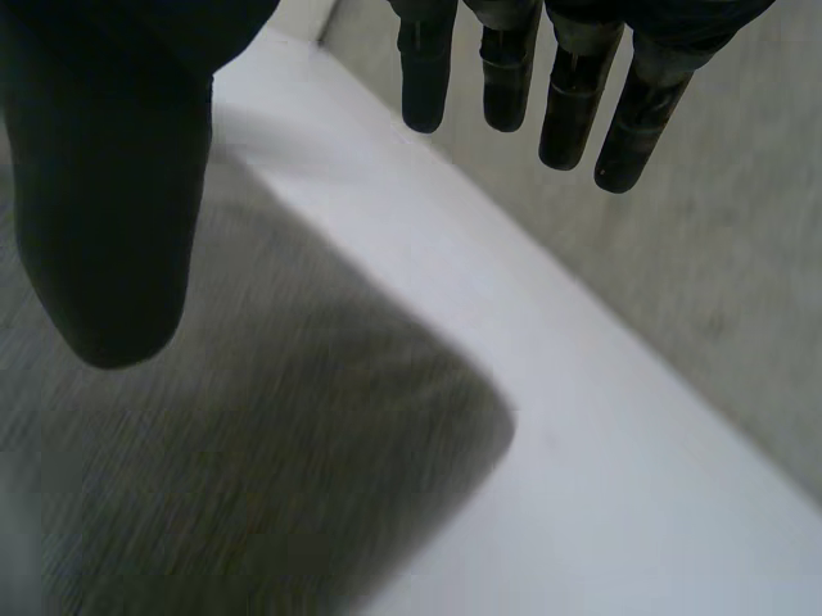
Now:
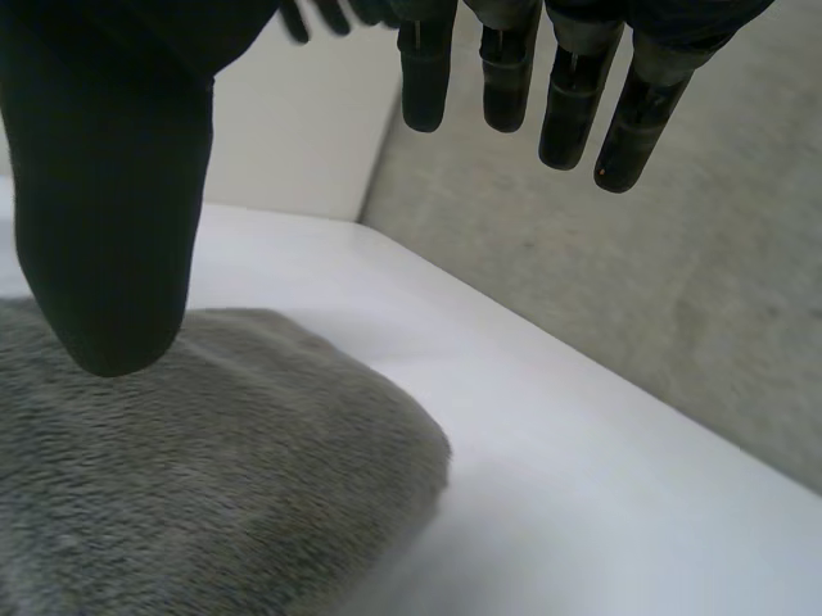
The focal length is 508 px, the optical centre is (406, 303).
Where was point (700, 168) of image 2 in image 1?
out of view
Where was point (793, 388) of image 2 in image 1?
[672, 226]
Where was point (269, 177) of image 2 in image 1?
out of view
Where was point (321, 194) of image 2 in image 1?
out of view
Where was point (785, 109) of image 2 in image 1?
out of view
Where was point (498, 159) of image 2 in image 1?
out of view
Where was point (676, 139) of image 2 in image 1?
out of view
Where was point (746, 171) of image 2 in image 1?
out of view
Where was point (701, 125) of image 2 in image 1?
out of view
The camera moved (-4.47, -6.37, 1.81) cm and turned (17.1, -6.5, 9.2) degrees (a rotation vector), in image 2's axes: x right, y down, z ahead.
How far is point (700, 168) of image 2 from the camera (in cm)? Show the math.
In image 1: out of view, so can't triangulate
Depth by eye ≈ 59.1 cm
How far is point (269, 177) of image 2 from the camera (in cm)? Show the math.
In image 1: out of view, so can't triangulate
Depth by eye ≈ 81.2 cm
